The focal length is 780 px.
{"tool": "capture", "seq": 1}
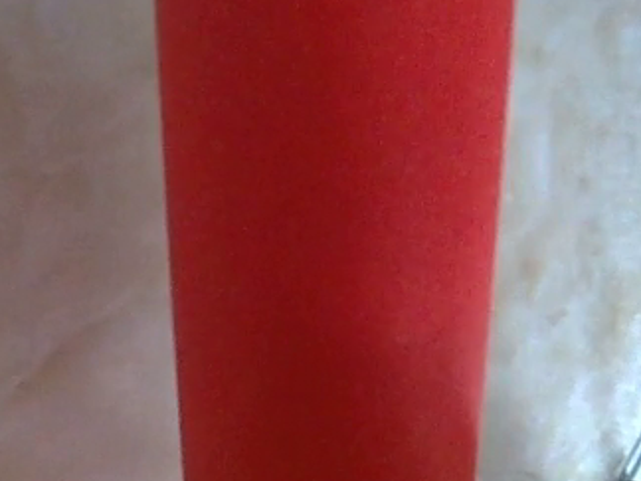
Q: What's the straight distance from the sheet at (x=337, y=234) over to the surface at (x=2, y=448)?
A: about 11.7 centimeters
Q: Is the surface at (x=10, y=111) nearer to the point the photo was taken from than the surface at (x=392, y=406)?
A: no
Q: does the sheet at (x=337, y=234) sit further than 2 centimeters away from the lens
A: yes
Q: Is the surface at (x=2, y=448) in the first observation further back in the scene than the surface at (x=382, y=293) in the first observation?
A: yes
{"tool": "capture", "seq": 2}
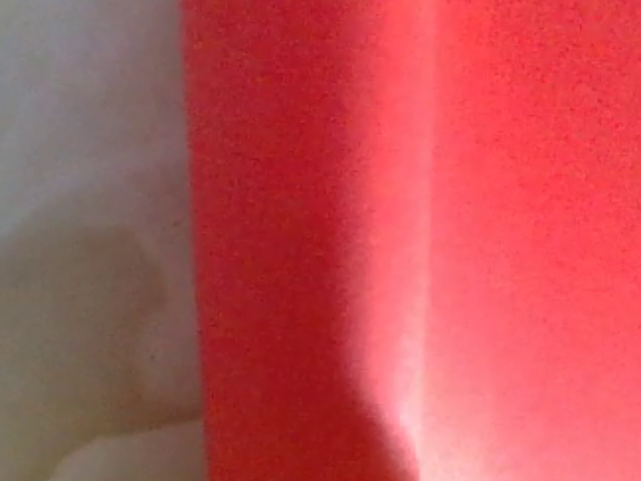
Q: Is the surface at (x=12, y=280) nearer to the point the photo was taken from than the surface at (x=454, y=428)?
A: yes
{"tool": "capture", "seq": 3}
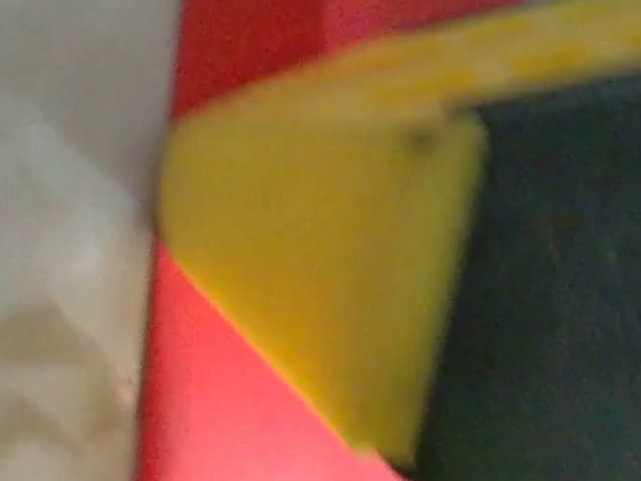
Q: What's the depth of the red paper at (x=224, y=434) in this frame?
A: about 10.7 centimeters
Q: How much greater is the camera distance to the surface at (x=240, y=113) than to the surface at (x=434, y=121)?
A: about 2.1 centimeters
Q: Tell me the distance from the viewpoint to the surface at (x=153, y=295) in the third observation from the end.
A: about 16.1 centimeters
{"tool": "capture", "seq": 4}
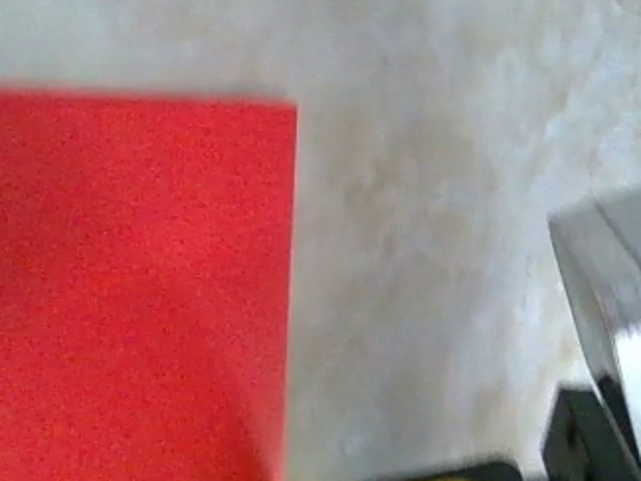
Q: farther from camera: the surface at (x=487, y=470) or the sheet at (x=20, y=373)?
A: the surface at (x=487, y=470)
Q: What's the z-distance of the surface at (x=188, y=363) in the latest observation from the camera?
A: about 15.0 centimeters
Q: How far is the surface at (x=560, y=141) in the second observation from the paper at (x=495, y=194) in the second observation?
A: about 1.2 centimeters
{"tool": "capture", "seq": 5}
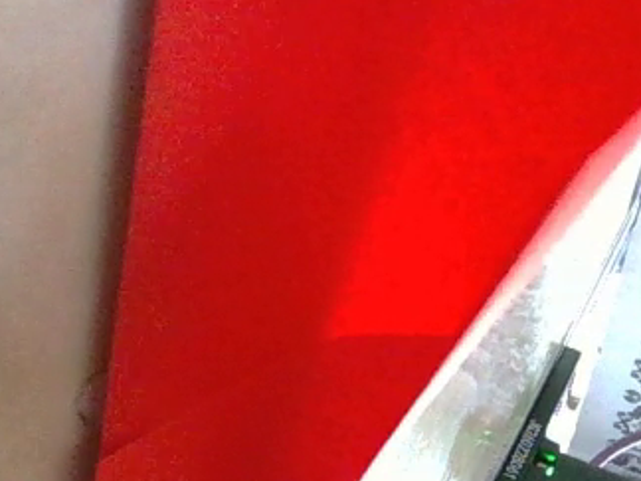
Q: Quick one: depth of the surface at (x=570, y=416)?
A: about 49.7 centimeters
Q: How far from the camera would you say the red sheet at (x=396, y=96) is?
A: about 6.9 centimeters
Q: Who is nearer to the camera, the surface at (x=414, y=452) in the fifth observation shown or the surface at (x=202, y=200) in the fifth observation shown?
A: the surface at (x=202, y=200) in the fifth observation shown
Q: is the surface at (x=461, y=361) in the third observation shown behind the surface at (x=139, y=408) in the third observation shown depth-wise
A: no
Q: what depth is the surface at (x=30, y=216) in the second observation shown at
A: about 7.6 centimeters
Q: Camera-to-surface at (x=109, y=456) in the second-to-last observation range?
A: about 13.6 centimeters
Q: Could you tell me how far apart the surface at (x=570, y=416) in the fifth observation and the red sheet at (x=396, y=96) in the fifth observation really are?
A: about 47.3 centimeters
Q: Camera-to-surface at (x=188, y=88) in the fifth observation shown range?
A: about 6.2 centimeters
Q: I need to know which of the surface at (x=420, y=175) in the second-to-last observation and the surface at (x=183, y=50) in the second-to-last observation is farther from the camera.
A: the surface at (x=420, y=175) in the second-to-last observation
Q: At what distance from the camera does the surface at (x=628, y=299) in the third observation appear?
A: about 6.4 centimeters
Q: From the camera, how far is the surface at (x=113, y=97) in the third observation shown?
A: about 8.4 centimeters
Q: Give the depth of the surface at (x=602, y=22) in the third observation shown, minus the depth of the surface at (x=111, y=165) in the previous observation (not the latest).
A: -4.8 centimeters
